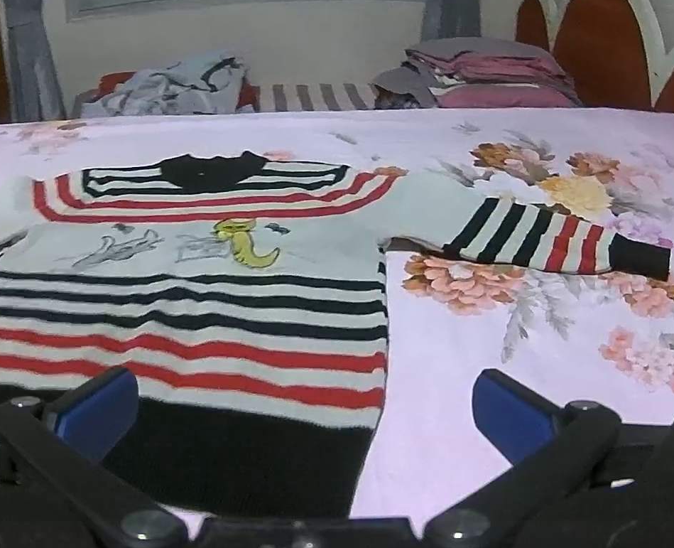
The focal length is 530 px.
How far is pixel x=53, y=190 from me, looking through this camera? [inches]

26.6 inches

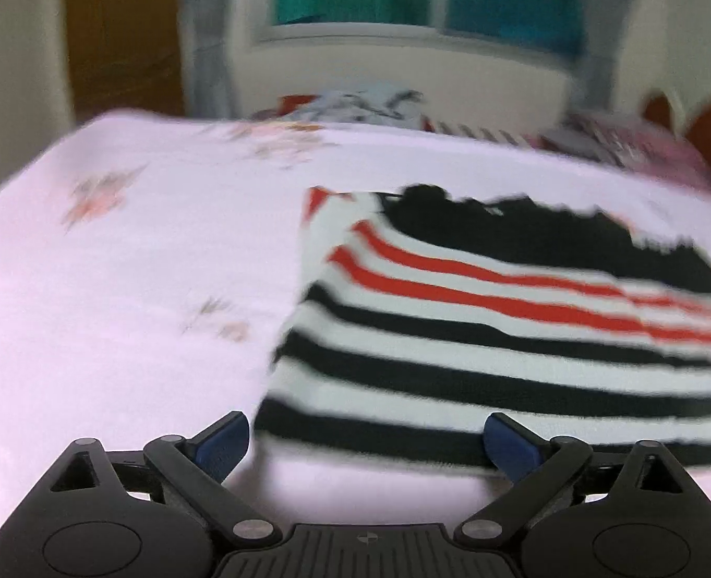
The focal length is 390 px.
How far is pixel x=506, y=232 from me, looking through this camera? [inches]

12.7 inches

